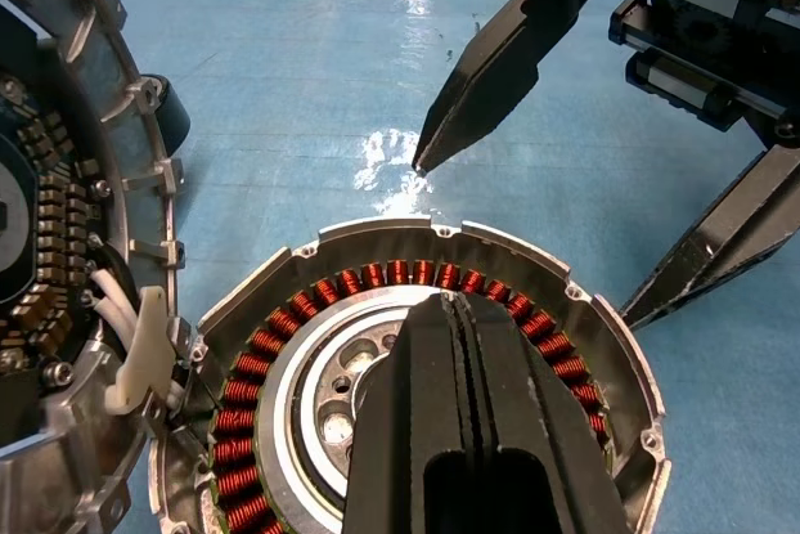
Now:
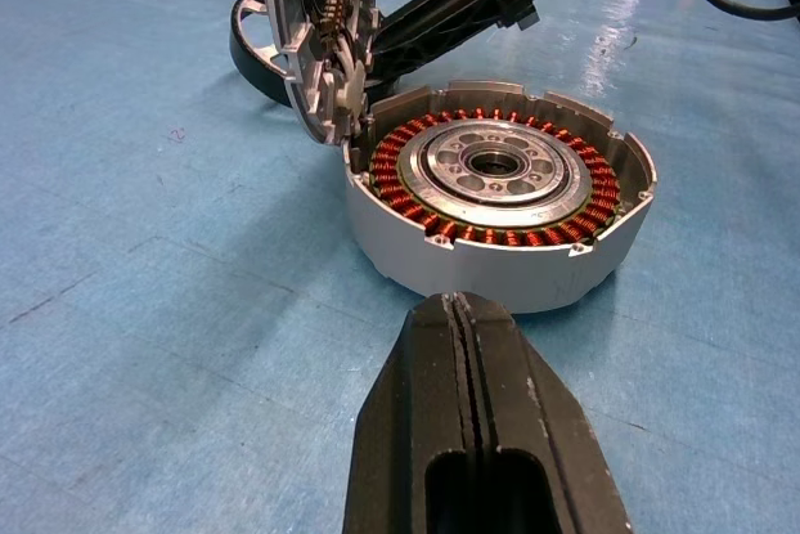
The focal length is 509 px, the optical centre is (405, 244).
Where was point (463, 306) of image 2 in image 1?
on the gripper
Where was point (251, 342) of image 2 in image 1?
out of view
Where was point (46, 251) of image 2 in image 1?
out of view
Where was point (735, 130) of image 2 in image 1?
[632, 139]
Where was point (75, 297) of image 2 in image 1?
out of view
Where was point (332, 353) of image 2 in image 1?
out of view
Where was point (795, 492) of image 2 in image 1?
out of view
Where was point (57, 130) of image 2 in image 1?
out of view
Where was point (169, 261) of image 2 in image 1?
out of view
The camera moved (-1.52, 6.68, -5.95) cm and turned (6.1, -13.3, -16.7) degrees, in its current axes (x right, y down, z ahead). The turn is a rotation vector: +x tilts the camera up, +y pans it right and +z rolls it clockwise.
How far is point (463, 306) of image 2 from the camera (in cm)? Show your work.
Same point in image 1: it moves with the camera, so can't triangulate
Estimated depth ≈ 8.7 cm
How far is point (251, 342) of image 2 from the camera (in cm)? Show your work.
Same point in image 1: out of view, so can't triangulate
Estimated depth ≈ 13.4 cm
